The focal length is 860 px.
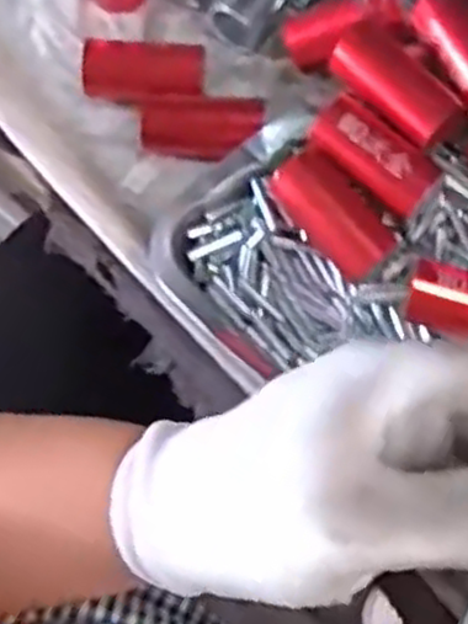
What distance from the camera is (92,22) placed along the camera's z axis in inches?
18.89

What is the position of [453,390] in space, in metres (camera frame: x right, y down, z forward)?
(0.061, 0.022, 0.237)

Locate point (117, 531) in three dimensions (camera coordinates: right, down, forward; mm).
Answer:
(-34, 65, 256)

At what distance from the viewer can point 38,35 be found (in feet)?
1.559

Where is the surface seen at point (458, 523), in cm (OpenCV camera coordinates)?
(5.9, 5.6, 22.2)

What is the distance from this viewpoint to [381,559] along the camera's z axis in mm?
223

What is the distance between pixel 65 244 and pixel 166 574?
224 millimetres

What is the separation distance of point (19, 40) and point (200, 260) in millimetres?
170

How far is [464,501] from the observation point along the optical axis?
8.79 inches

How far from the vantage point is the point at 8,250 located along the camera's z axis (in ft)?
1.955

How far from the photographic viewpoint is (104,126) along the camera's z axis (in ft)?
1.481

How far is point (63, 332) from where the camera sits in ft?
2.038

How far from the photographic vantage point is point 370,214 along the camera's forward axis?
1.312ft

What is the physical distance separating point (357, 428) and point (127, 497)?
0.239 feet

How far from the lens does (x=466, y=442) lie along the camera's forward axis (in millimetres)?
256

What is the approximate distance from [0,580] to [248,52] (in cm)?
29.5
